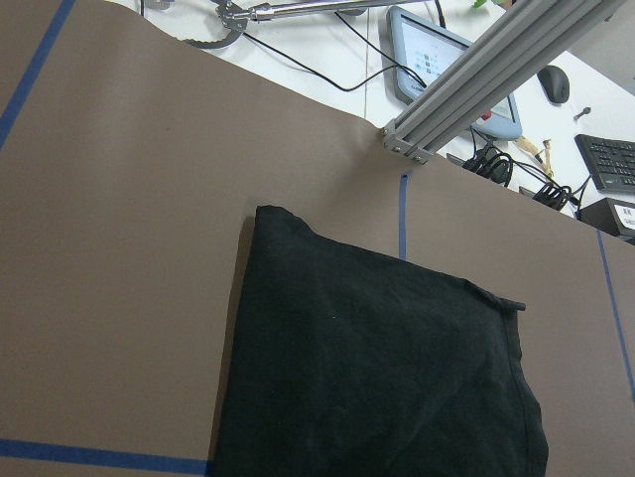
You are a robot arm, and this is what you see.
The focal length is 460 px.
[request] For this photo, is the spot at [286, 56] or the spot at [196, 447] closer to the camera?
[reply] The spot at [196, 447].
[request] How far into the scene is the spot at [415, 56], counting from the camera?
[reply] 0.84m.
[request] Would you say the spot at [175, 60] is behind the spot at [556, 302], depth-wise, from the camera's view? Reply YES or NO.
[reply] NO.
